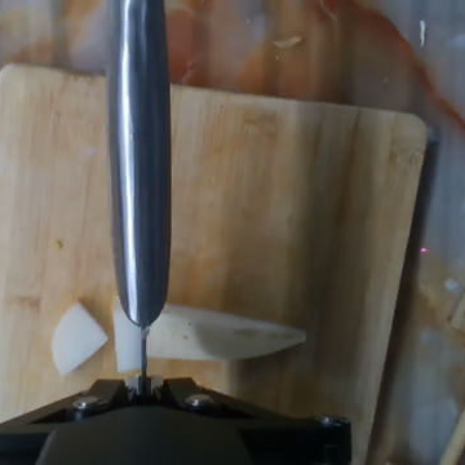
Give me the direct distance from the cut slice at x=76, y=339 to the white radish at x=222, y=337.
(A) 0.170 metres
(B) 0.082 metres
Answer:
(B)
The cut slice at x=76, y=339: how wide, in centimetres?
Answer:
3.1 centimetres
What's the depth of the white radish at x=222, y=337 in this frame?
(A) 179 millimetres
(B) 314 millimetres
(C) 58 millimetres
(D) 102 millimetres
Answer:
(B)
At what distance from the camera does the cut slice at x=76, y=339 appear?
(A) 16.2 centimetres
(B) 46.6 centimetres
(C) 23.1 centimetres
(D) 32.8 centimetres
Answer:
(D)
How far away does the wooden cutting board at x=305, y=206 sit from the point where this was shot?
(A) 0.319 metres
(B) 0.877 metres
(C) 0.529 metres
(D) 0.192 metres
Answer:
(A)
